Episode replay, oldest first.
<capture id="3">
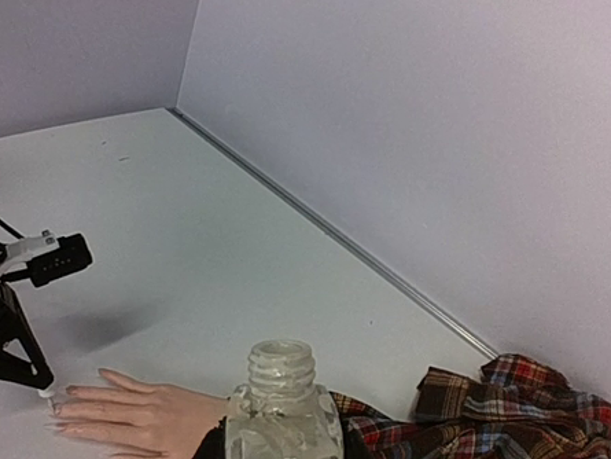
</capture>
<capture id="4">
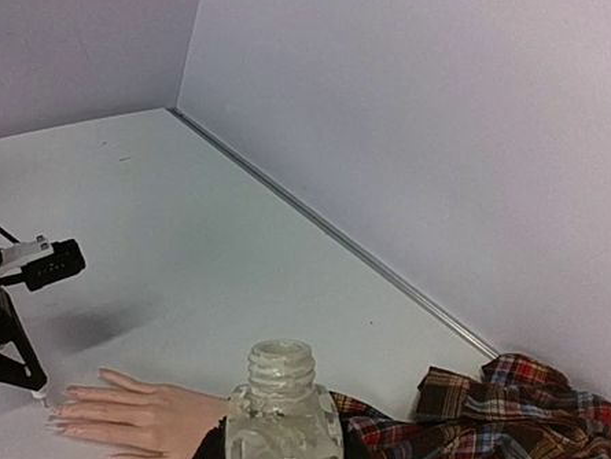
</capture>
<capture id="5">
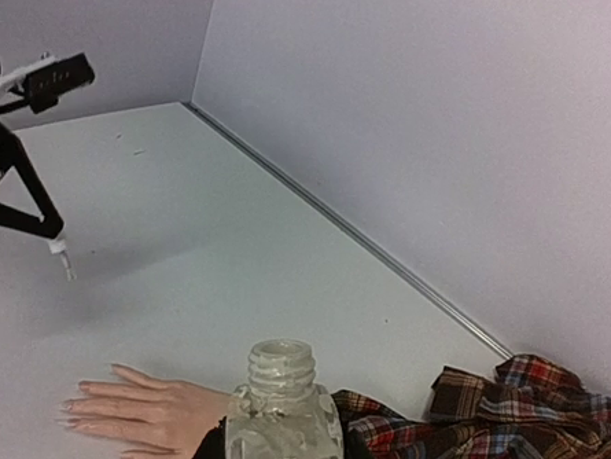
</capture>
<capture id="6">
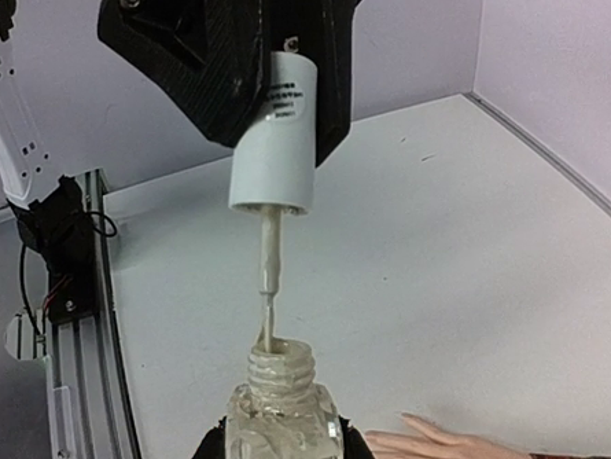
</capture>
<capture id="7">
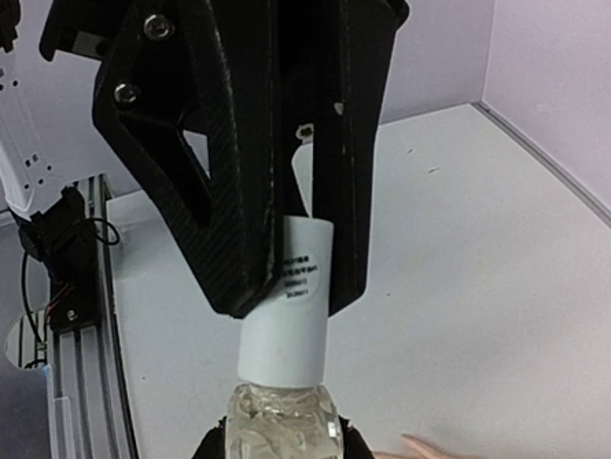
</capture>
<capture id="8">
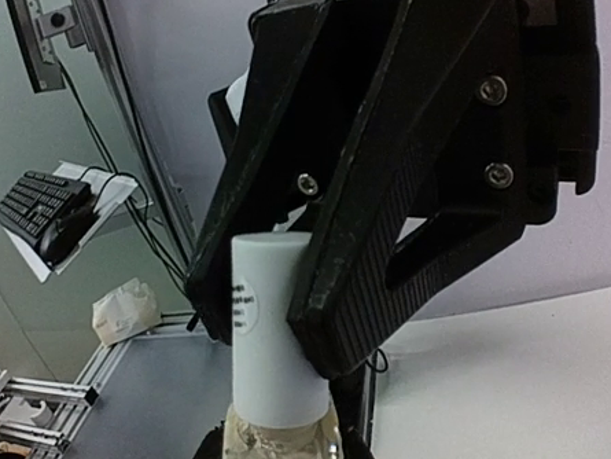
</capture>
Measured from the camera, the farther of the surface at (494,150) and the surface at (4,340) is the surface at (4,340).
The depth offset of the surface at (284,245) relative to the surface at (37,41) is -0.519m.
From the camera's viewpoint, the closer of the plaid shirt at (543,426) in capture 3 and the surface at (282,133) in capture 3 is the plaid shirt at (543,426) in capture 3.
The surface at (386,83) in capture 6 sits 0.844m from the camera.
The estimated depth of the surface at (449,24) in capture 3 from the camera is 0.603m.
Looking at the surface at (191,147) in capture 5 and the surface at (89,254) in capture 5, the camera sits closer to the surface at (89,254) in capture 5.
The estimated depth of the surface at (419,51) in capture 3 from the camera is 0.644m.
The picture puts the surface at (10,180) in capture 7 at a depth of 0.432m.
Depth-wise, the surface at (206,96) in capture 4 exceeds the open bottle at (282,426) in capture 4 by 0.877m.
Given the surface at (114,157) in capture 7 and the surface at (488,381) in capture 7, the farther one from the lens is the surface at (114,157) in capture 7.
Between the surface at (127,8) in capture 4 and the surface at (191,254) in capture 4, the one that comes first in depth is the surface at (191,254) in capture 4.
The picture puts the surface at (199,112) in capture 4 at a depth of 0.980m.
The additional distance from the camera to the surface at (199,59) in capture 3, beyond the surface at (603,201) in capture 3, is 0.396m.
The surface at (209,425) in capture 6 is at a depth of 0.452m.
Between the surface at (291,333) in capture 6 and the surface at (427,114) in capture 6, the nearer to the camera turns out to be the surface at (291,333) in capture 6.
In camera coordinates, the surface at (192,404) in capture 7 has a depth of 0.478m.
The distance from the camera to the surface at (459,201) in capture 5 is 0.683m.
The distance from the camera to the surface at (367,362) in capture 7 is 0.508m.
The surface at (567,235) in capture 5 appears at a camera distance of 0.587m.
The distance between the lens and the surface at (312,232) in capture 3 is 0.773m.
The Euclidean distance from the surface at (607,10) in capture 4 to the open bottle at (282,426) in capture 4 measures 0.621m.
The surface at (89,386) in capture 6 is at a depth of 0.473m.
